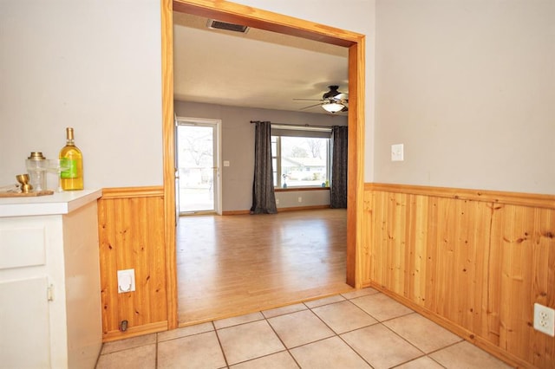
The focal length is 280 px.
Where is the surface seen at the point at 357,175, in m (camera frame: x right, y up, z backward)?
(0.65, 0.07, -2.28)

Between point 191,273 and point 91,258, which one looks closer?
point 91,258

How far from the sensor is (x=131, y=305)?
1679 millimetres

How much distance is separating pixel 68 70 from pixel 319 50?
2.60 m

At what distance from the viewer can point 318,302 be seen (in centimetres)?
210

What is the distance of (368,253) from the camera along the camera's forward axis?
2.35 metres

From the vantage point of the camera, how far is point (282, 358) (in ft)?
4.86

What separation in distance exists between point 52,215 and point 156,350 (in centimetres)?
101

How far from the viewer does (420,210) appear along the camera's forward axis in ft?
6.33

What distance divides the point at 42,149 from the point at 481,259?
2.44 meters

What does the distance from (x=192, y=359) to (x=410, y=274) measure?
1.53 meters

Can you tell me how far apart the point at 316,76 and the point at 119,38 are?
316cm

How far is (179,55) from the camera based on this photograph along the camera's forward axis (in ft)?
11.3

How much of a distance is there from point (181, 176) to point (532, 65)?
19.2ft

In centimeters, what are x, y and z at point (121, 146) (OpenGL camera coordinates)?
(-90, 22, -162)

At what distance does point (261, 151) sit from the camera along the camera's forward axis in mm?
6367

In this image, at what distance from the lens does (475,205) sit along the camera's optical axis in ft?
5.21

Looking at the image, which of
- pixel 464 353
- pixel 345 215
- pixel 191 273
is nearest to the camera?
pixel 464 353

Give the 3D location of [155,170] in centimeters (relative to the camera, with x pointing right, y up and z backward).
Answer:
(-74, 9, -170)

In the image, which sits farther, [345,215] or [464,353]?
[345,215]

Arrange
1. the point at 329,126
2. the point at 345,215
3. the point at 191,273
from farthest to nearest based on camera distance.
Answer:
the point at 329,126 > the point at 345,215 > the point at 191,273

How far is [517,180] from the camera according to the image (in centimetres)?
139

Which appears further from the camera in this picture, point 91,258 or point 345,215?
point 345,215
